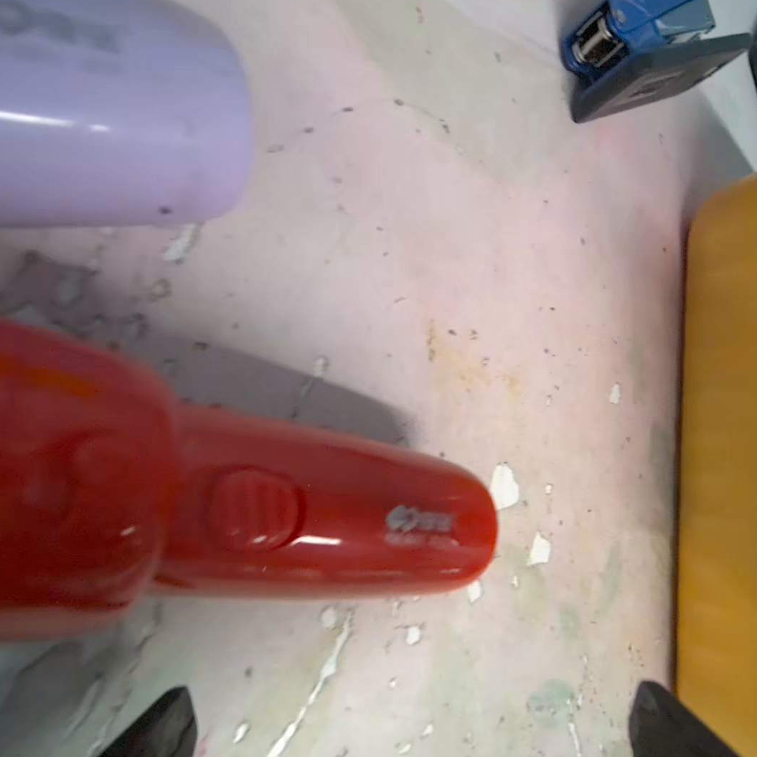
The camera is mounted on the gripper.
The red flashlight @ column 57, row 489 on the left side of the tool?
A) Yes
B) No
A
If I'm looking through this camera, how far away is the red flashlight @ column 57, row 489 in cm? A rough figure will do.
6cm
how far is the red flashlight @ column 57, row 489 off the gripper line vertically in the hand cam
A) 5cm up
B) 5cm down
A
